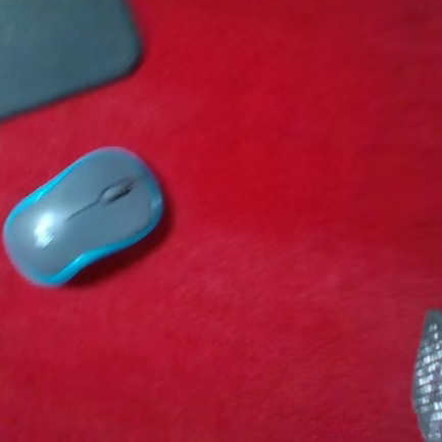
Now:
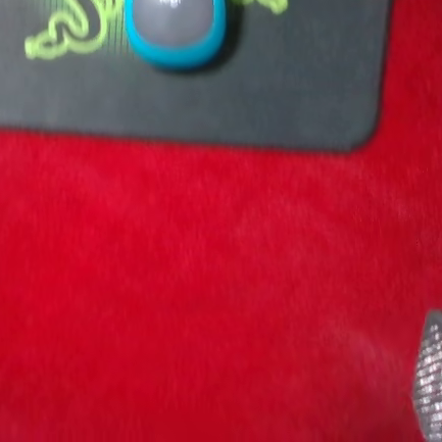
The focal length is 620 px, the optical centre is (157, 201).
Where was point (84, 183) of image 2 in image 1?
out of view
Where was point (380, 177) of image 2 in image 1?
[166, 82]
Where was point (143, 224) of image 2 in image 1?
out of view
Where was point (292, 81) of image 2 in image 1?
[61, 33]
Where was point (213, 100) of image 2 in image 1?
[4, 76]
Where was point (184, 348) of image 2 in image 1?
[63, 304]
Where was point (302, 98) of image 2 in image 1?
[75, 44]
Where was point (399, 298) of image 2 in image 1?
[226, 180]
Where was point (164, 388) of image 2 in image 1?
[60, 349]
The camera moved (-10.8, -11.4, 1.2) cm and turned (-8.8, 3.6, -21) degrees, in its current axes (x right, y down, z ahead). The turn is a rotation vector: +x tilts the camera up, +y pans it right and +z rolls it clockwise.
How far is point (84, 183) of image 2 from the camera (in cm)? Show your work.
Same point in image 1: out of view, so can't triangulate
Depth ≈ 38.0 cm
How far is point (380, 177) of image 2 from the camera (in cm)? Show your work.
Same point in image 1: (166, 82)
Lens distortion: small
With the camera's turn undone = (166, 82) rotated by (8.8, -3.6, 21) degrees = (189, -14)
Shift in x = 189 - 380 = -191 px
Pixels from centre = 189 - 157 = 32 px
Depth = (focal length · move right - pixels from centre · move ahead) / shift = (620 · (-10.8) - 32 · 1.2) / (-191) = (-6696 - 38.4) / (-191) = -6734.4 / (-191) = 35.3 cm
